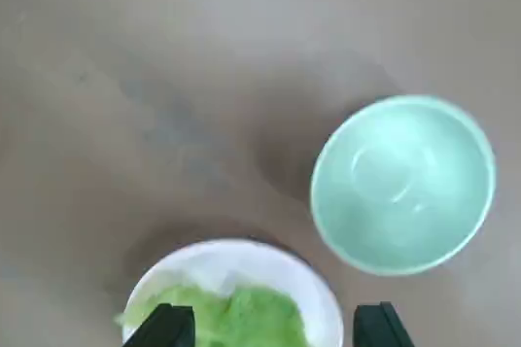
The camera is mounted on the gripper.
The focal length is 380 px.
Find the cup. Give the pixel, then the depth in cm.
<402, 184>, 28.5 cm

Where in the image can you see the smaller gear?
No smaller gear in view

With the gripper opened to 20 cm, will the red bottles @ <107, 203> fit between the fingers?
No red bottles in view

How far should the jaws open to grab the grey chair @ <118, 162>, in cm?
No grey chair visible

